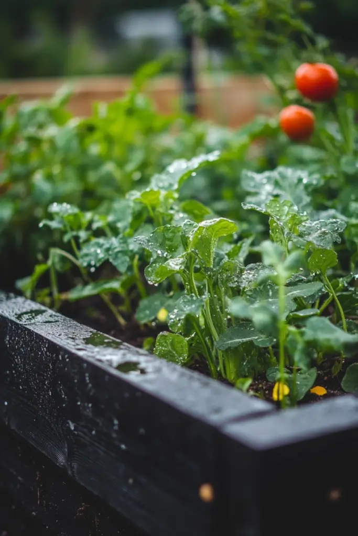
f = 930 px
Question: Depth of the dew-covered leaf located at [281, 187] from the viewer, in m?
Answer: Approximately 1.115m.

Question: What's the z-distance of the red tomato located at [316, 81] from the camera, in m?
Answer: Approximately 1.263m.

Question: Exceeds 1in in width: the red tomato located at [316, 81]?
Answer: Yep.

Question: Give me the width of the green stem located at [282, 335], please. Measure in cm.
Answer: Approximately 0.6cm.

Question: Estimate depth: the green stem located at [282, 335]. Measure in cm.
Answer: Approximately 85.6cm.

